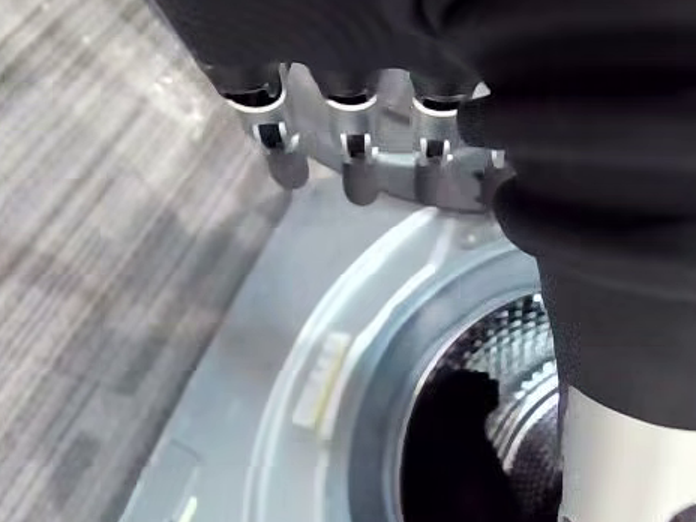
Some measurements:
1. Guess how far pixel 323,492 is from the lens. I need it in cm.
About 35.1 cm from the camera.
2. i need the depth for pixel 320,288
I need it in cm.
That's 47.3 cm.
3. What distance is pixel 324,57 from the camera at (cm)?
It's about 8.9 cm away.
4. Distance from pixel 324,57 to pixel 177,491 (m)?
Around 0.478 m, point to point.
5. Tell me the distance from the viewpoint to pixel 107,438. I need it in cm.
Maybe 55.1 cm.
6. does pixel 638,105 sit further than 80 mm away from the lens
no
